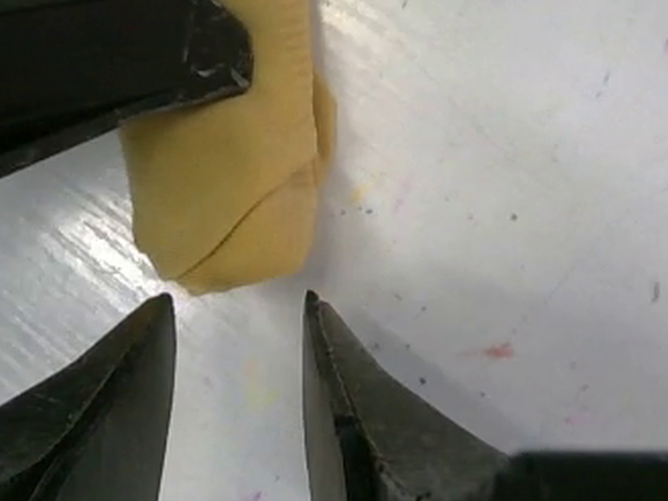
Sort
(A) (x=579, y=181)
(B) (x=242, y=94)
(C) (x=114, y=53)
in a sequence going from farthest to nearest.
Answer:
(A) (x=579, y=181)
(B) (x=242, y=94)
(C) (x=114, y=53)

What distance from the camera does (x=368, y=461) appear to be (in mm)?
78

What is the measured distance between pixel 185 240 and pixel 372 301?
0.161 ft

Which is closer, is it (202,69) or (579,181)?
(202,69)

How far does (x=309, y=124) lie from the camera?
16.4 centimetres

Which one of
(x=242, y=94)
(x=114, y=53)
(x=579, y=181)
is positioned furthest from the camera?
(x=579, y=181)

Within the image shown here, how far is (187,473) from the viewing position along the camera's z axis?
194mm

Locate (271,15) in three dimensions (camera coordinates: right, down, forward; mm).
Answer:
(-13, -47, 156)

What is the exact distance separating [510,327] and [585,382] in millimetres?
20

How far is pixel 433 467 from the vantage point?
0.077m

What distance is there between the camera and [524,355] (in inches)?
7.26

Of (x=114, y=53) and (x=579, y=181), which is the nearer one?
(x=114, y=53)

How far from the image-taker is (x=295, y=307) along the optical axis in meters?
0.188

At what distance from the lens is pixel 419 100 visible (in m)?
0.180

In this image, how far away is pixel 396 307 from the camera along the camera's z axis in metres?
0.186

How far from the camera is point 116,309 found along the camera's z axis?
0.191m

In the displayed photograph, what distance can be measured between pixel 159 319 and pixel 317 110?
2.72 inches

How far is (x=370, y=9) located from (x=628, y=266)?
0.080 m

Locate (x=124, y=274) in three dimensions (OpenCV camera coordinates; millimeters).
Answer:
(-51, 6, 190)

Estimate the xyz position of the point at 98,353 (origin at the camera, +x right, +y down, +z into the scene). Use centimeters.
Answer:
(-3.4, 1.5, 11.2)

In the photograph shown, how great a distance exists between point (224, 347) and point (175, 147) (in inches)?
2.17

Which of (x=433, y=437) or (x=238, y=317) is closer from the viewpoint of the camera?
(x=433, y=437)

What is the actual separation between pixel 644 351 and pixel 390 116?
0.250ft
